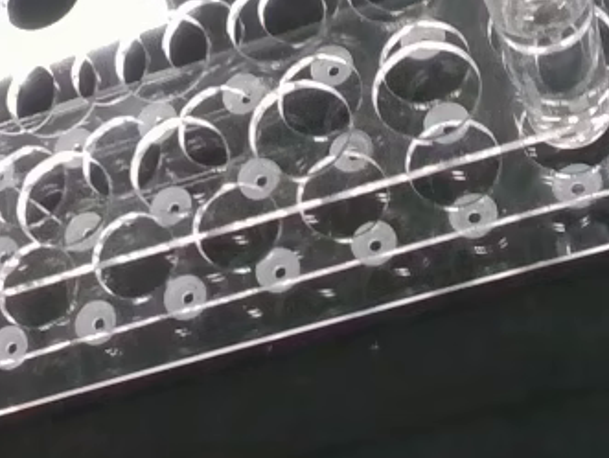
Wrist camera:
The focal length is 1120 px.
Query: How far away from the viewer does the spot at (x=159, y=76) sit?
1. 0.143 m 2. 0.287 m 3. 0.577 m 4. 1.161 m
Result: 2. 0.287 m
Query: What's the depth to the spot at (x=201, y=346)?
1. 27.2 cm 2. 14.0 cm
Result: 1. 27.2 cm
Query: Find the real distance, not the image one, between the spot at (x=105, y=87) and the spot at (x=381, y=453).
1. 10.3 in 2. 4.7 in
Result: 2. 4.7 in
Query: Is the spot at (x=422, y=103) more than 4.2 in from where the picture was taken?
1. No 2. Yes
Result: 2. Yes
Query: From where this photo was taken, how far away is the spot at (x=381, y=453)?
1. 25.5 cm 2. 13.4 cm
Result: 1. 25.5 cm
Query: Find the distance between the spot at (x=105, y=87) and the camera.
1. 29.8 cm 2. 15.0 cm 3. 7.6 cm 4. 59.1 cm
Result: 1. 29.8 cm
